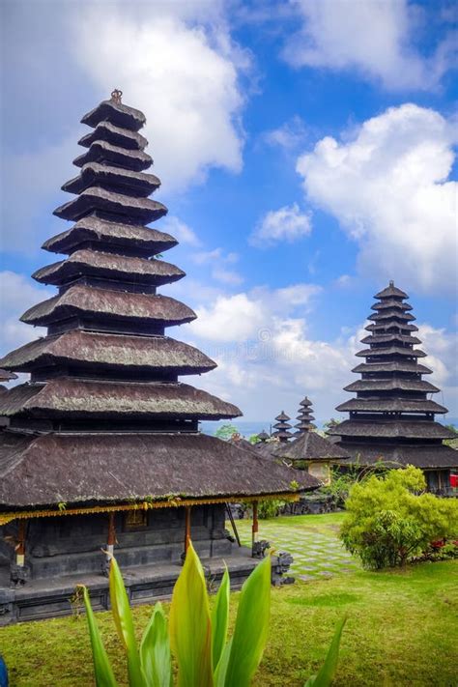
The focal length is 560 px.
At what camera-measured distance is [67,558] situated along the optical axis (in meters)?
14.3

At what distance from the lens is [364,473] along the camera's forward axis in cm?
3341

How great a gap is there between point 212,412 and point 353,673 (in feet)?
27.3

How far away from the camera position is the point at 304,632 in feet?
39.3

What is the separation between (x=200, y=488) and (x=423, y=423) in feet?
79.2

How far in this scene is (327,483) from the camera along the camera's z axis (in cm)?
3225

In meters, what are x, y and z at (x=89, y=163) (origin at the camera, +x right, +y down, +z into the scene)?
(-4.78, -6.15, 19.12)

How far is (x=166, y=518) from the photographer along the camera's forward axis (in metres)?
16.1

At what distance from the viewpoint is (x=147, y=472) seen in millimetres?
14602

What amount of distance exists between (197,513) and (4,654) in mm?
6901

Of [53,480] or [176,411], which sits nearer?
[53,480]

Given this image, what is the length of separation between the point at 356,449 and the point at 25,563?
25.4 metres

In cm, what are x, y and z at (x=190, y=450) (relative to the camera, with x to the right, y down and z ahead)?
(-111, 311, 1622)

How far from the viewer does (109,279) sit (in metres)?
18.2

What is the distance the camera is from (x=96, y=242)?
18.3m

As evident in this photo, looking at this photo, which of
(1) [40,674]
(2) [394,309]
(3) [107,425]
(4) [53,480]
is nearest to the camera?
(1) [40,674]

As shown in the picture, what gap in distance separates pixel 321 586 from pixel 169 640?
44.4 ft

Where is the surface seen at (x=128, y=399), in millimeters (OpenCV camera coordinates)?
(-2818, 1579, 15750)

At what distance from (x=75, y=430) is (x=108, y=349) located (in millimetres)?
2501

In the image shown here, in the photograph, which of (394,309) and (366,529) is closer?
(366,529)

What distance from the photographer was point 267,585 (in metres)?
3.52

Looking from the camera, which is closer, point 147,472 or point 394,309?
point 147,472

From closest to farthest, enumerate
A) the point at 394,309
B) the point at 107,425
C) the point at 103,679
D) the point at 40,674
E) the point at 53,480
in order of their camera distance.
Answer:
the point at 103,679, the point at 40,674, the point at 53,480, the point at 107,425, the point at 394,309
